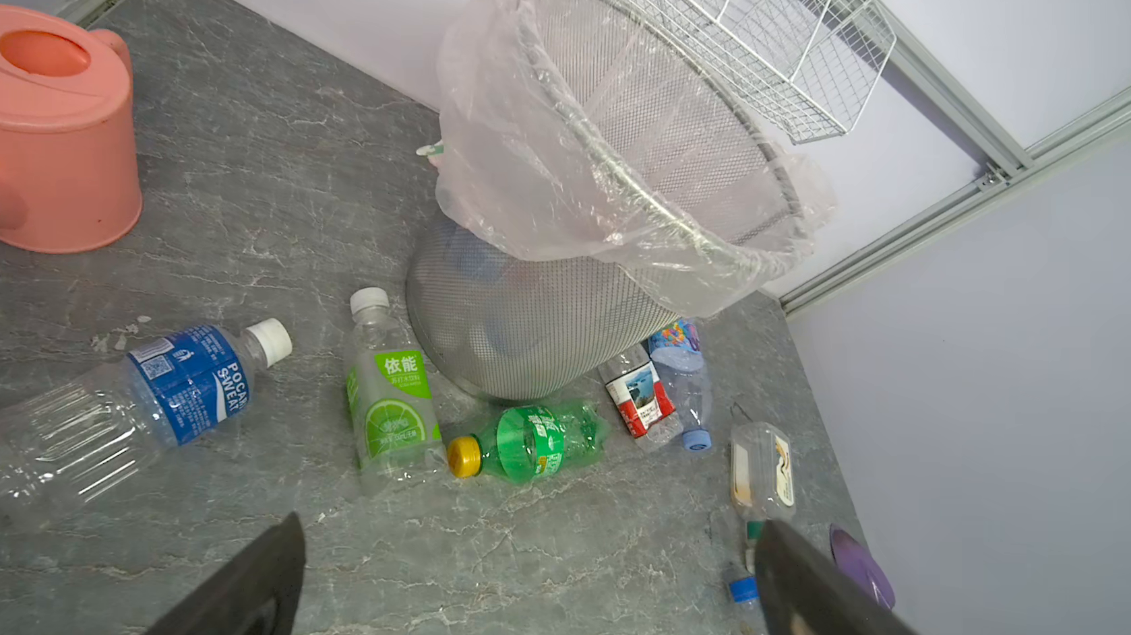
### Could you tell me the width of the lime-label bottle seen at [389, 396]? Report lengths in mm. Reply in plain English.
Width-wise, the lime-label bottle seen at [389, 396] comes in at 62 millimeters.

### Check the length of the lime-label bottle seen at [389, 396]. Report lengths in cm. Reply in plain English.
The actual length of the lime-label bottle seen at [389, 396] is close to 15.5 centimeters.

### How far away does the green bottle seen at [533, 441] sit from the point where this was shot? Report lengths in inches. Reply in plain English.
The depth of the green bottle seen at [533, 441] is 15.4 inches.

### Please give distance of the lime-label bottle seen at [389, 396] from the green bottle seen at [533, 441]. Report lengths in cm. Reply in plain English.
The distance of the lime-label bottle seen at [389, 396] from the green bottle seen at [533, 441] is about 12.8 centimeters.

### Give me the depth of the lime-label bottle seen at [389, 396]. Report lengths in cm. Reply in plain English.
The lime-label bottle seen at [389, 396] has a depth from the camera of 34.7 centimeters.

